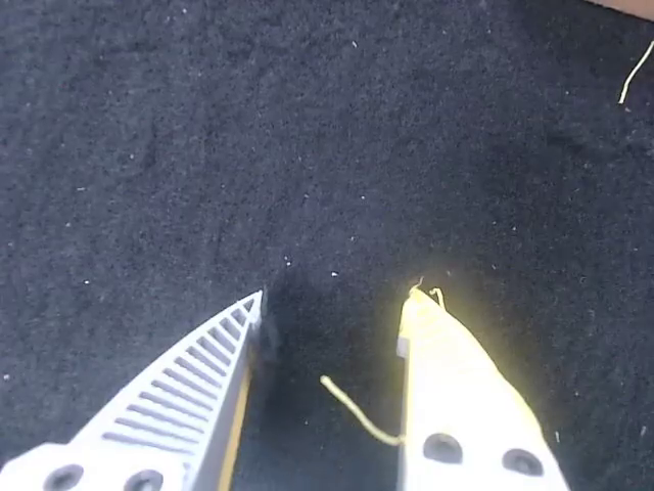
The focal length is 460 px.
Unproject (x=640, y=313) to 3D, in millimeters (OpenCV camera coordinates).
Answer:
(99, 23, 142)

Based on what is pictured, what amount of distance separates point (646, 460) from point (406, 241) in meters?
0.096

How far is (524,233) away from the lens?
0.458 feet

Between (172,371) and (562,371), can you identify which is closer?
(172,371)

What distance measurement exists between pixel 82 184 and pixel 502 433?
0.388 ft

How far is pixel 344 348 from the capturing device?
0.431ft

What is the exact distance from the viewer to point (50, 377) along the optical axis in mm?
124

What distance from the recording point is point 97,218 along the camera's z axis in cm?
12.8

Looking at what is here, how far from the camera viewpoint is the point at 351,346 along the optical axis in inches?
5.18

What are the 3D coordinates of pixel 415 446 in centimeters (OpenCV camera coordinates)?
(1.6, 3.3, 7.4)

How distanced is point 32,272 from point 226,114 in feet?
0.224

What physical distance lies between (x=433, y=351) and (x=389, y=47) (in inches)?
3.66

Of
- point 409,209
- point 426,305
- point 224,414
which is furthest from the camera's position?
point 409,209

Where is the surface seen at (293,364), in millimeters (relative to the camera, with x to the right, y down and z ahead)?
(-6, 35, 130)

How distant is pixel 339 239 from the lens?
135 mm

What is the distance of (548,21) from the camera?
14.9 cm

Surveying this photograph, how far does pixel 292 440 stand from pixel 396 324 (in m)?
0.043

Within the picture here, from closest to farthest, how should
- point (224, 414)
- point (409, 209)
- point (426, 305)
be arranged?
point (224, 414) < point (426, 305) < point (409, 209)

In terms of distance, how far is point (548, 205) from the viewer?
0.464 feet

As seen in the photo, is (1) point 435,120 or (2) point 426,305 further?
(1) point 435,120

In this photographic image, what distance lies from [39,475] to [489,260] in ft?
0.391

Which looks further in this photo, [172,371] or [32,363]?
[32,363]

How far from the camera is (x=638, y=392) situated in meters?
0.138
